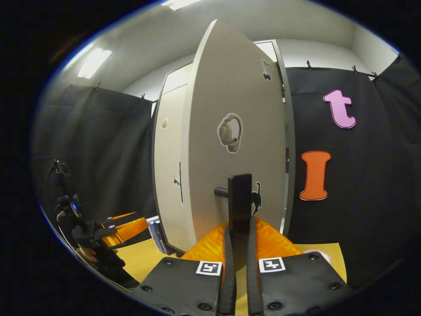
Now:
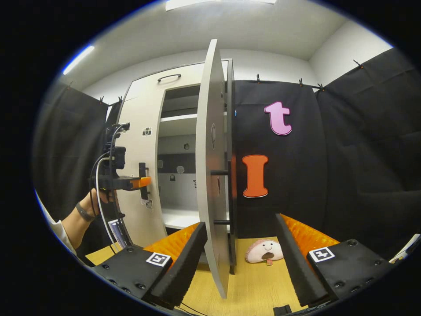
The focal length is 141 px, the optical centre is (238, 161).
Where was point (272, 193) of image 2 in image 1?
[332, 196]
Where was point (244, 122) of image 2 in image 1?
[304, 113]
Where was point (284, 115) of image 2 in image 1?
[346, 105]
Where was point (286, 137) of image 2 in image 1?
[350, 131]
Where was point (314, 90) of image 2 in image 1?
[370, 78]
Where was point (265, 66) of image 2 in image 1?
[312, 53]
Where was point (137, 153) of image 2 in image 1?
[177, 150]
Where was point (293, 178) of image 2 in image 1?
[356, 181]
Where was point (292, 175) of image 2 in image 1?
[355, 177]
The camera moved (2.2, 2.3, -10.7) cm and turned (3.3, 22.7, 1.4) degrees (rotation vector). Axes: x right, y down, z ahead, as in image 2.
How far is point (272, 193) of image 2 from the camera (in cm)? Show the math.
Match in image 1: (332, 196)
Lens distortion: too large to triangulate
Depth ≈ 92.0 cm
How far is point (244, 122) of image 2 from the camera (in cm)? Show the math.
Match in image 1: (304, 113)
Lens distortion: too large to triangulate
Depth ≈ 92.8 cm
